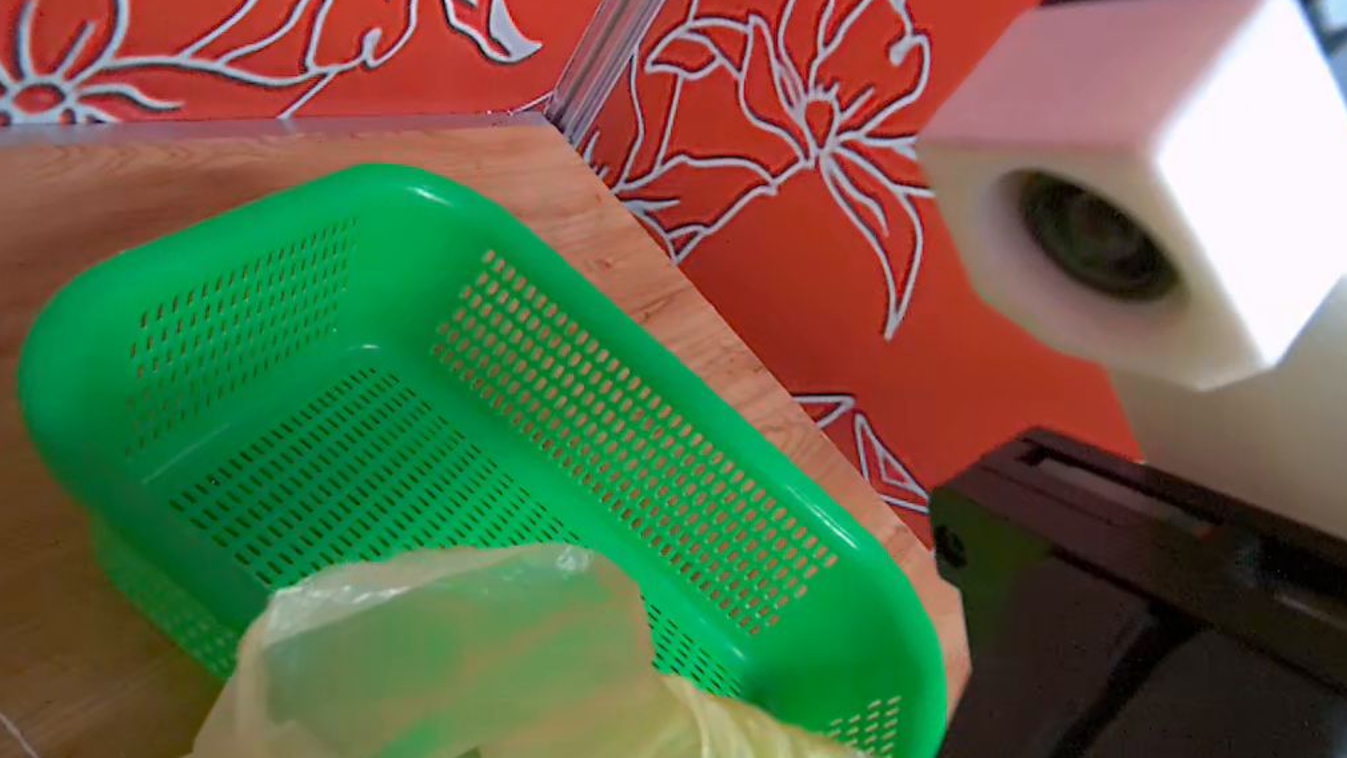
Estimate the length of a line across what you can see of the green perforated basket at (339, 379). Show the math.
Actual size ≈ 34.6 cm
Edge pixels: (20, 383), (816, 485)
Size in the image = sqrt((816 - 20)^2 + (485 - 383)^2) = 803 px
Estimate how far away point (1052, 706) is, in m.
0.120
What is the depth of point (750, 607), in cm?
49.7
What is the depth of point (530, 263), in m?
0.475
